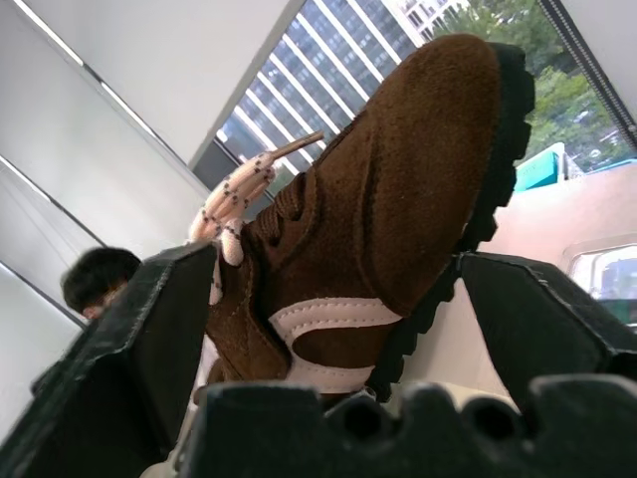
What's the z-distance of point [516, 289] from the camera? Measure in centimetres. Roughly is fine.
It's 8 cm away.
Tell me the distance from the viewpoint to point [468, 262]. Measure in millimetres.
Approximately 104 mm.
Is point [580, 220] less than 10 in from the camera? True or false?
False
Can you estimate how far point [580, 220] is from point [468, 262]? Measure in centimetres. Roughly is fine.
Looks like 52 cm.
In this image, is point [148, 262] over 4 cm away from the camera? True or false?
True
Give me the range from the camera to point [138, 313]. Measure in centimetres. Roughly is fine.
Looks like 6 cm.
